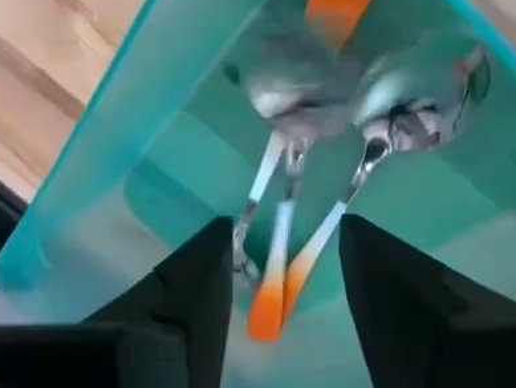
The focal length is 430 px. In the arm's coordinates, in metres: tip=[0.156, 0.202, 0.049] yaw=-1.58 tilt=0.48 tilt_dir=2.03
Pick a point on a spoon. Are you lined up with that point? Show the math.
Spoon: at (406, 125)
Where the gripper would land: (345, 134)
Offset right in the image ~ 0.019 m
Offset up in the image ~ 0.008 m
Image right, in the arm's axes = (cos(yaw), sin(yaw)) = (cos(-1.58), sin(-1.58)) = (-0.009, -1.000)
Image up, in the arm's axes = (-sin(yaw), cos(yaw)) = (1.000, -0.009)
Move = offset right * image right + offset up * image up = 0.019 * (-0.009, -1.000) + 0.008 * (1.000, -0.009) = (0.008, -0.019) m
Target = tip + move = (0.156, 0.202) + (0.008, -0.019) = (0.164, 0.183) m
Distance to move = sqrt(0.008**2 + (-0.019)**2) = 0.021 m
Lined up (within 0.02 m)? 0.021 >= 0.02, so no
